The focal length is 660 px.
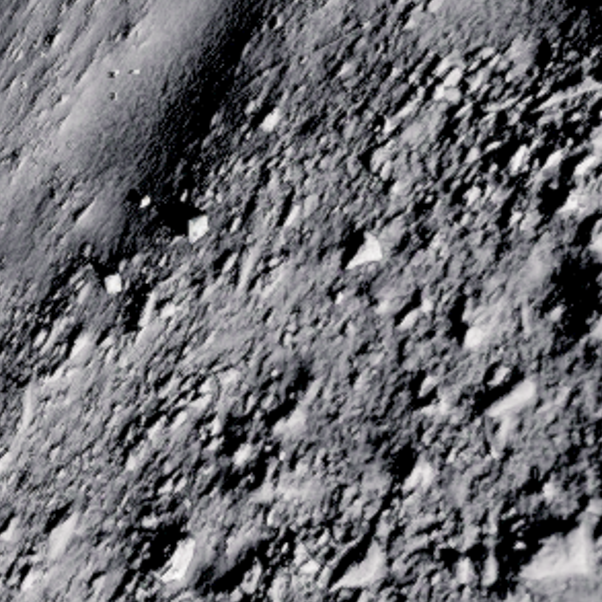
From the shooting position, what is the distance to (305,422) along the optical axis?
111cm

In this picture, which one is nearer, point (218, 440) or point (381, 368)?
point (381, 368)

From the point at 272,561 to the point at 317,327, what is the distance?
39 cm

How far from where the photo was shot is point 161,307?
147 centimetres

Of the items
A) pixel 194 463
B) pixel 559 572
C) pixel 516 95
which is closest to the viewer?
pixel 559 572

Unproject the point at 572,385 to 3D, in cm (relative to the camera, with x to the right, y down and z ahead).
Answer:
(32, 10, 90)

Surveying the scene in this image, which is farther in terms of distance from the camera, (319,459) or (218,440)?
(218,440)

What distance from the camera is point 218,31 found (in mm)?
1868

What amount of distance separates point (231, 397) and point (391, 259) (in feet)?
1.25

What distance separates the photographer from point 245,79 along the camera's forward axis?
167 centimetres

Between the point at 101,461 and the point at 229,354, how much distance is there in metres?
0.38

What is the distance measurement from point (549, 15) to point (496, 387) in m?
0.65

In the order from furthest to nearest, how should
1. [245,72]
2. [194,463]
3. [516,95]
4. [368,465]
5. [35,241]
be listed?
1. [35,241]
2. [245,72]
3. [194,463]
4. [516,95]
5. [368,465]

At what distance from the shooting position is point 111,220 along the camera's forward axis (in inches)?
70.3

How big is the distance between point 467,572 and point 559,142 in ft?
2.04

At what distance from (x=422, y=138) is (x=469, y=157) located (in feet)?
0.37

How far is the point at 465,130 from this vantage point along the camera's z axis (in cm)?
117

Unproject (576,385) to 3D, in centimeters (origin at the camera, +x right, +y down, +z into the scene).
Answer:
(33, 10, 89)

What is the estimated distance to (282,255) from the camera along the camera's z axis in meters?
1.31

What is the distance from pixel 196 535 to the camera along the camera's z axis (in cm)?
114

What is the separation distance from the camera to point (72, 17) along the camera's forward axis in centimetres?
280

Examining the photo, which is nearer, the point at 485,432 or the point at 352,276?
the point at 485,432

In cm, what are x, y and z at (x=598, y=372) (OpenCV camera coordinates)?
(35, 8, 89)
